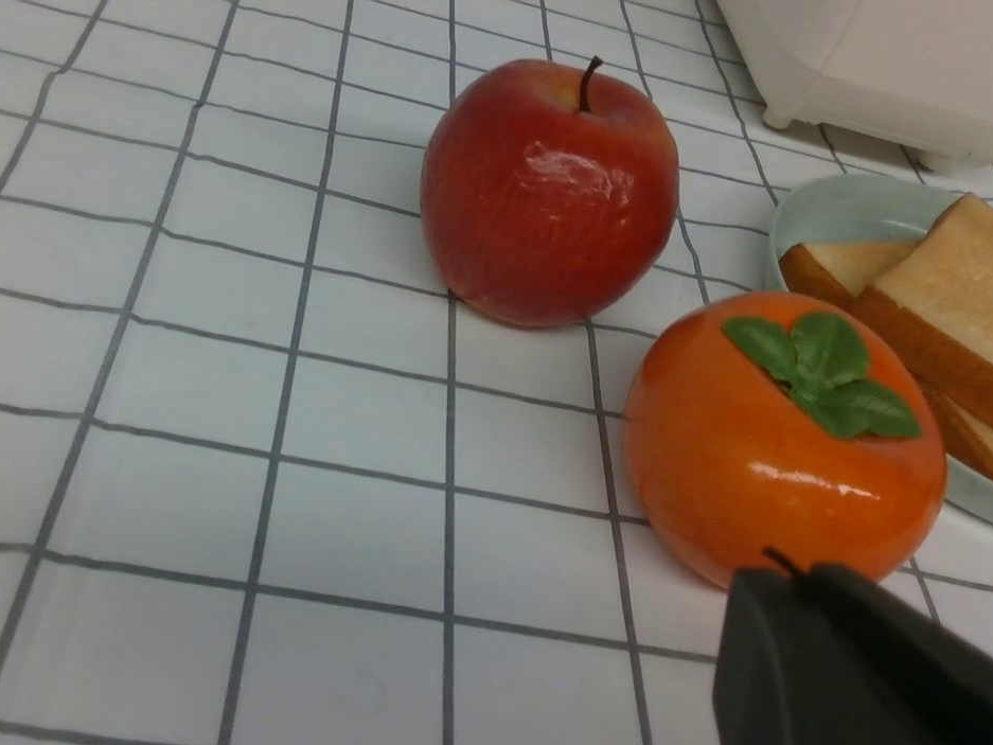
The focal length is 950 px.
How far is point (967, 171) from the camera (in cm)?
48.9
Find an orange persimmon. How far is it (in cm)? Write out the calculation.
Location: (779, 446)
Opposite edges: (627, 447), (938, 428)
Size in the image = √((938 - 627)² + (447 - 428)²) = 312 px
Physical size ≈ 7.8 cm
Depth = focal length × physical size / size in the image = 950 × 7.8 / 312 = 23.8 cm
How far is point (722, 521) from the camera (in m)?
0.22
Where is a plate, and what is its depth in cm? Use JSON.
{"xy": [838, 208], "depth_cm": 40.1}
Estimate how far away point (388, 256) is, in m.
0.31
